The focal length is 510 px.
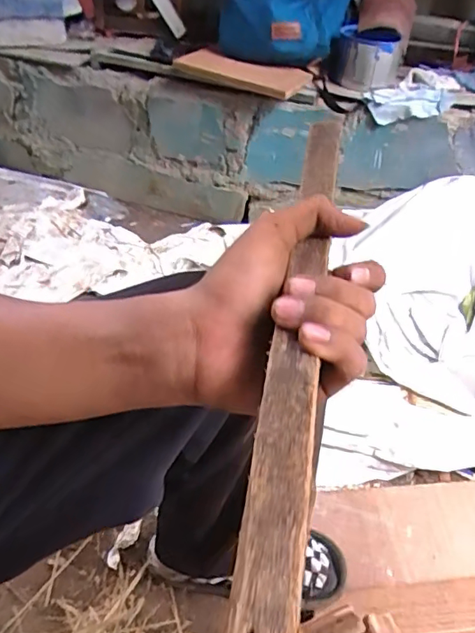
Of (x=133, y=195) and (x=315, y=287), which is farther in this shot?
(x=133, y=195)

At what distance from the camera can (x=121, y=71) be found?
1.278 meters

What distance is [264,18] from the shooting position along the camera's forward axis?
1.146 m

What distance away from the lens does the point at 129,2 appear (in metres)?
1.432

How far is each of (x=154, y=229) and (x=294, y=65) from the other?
1.817 feet

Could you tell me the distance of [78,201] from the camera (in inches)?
57.43

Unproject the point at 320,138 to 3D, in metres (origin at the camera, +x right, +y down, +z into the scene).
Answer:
(0.064, -0.136, 0.379)

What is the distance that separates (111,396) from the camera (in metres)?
0.277

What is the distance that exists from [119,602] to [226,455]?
455mm

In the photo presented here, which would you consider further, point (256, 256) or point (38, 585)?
point (38, 585)

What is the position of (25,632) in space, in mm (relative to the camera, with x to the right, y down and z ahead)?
(-275, 413, 721)

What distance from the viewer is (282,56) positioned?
1205 mm

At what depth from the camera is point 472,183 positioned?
1155 mm

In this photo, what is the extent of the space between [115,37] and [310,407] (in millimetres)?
1446

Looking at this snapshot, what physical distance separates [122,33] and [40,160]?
0.427 metres

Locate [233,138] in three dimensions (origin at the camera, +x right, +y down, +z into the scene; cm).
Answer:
(-0.9, -44.1, 124.6)

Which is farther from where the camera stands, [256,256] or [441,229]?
[441,229]

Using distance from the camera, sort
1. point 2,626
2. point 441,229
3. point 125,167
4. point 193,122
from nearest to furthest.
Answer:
point 2,626
point 441,229
point 193,122
point 125,167

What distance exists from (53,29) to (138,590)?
135.8cm

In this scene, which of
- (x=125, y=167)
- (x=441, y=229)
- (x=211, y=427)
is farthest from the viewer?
(x=125, y=167)

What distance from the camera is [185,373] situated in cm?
25.6

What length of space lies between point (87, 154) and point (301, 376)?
1.372 m

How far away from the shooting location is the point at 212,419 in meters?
0.384
